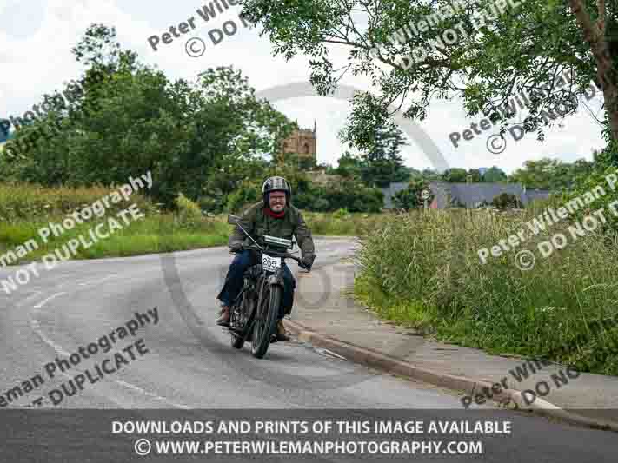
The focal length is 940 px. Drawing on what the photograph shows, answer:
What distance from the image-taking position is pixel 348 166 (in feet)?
251

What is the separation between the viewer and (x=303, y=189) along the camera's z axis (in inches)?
2277

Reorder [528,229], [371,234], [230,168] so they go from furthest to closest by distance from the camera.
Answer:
[230,168]
[371,234]
[528,229]

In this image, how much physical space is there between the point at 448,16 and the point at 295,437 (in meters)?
14.9

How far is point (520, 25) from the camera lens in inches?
663

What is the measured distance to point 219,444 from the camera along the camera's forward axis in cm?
665

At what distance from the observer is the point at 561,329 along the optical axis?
10.9 metres

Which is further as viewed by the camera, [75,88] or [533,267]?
[75,88]

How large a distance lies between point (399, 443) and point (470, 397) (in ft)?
7.38

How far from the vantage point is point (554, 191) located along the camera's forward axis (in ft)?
61.2

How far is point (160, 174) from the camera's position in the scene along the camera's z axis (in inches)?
2130

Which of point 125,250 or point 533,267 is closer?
point 533,267

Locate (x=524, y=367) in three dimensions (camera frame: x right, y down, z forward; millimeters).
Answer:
(2338, 1480, 10203)

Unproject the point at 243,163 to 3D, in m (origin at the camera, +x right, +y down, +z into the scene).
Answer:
(-4.16, -4.33, 60.17)

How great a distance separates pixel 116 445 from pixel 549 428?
3507 mm

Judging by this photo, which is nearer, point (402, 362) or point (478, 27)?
point (402, 362)

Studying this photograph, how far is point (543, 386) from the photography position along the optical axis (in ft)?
30.0

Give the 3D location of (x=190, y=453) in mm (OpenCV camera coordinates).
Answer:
(-809, 1517, 6448)

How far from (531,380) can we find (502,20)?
9.93m

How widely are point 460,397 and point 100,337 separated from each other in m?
5.49

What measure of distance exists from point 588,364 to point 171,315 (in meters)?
7.68

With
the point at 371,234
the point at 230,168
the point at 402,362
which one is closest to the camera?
the point at 402,362

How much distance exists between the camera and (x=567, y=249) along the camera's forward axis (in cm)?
1211
